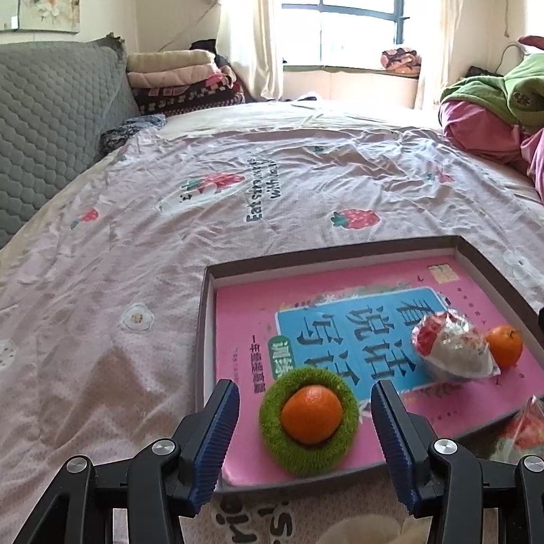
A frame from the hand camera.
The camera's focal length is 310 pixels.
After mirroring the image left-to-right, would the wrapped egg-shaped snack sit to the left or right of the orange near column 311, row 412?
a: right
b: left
b: left
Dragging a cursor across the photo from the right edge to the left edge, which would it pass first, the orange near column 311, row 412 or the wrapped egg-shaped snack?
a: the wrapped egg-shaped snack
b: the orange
a: the wrapped egg-shaped snack
